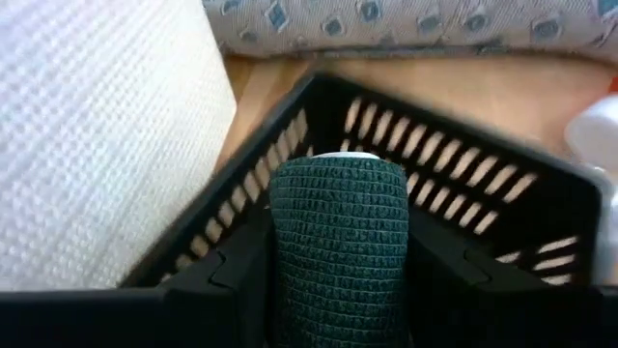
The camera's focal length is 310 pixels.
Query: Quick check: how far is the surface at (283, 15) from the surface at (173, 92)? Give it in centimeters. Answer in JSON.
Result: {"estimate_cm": 11.1}
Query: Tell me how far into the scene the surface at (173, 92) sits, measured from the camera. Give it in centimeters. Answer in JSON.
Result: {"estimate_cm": 16.7}
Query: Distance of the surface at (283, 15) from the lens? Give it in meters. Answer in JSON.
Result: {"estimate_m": 0.231}
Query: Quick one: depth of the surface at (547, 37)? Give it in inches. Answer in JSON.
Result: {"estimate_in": 7.3}
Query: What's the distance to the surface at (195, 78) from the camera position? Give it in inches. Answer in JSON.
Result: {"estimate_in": 7.3}
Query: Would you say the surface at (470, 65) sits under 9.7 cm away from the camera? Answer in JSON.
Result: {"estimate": false}
